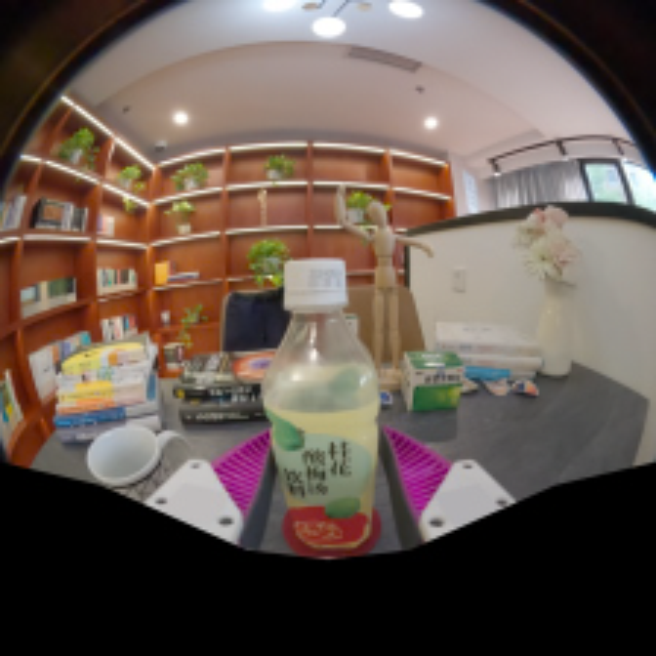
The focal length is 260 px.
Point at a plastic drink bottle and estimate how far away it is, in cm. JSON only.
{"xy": [323, 402], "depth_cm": 9.9}
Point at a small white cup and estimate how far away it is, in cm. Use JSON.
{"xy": [139, 455], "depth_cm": 15.4}
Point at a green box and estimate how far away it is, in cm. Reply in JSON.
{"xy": [429, 382], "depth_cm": 34.3}
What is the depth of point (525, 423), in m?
0.269
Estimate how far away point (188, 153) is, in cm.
178.4
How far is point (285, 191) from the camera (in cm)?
221.5
